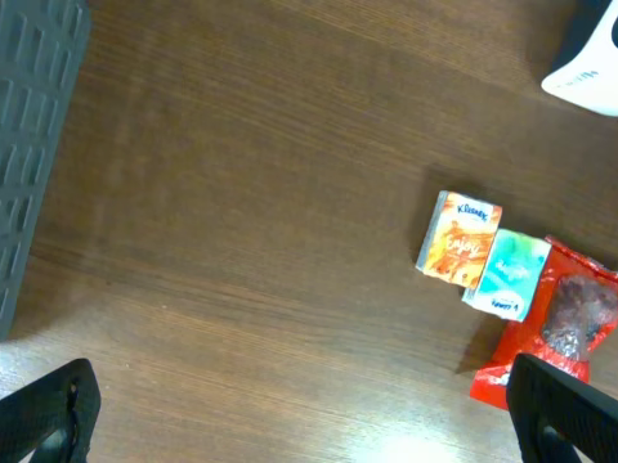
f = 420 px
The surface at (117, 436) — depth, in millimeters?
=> 382 millimetres.
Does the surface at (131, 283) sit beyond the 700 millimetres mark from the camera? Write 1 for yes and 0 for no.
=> 0
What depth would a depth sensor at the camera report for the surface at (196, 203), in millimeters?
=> 367 millimetres.
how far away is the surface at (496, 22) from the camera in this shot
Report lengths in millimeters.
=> 373 millimetres.
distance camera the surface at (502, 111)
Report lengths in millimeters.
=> 381 millimetres.
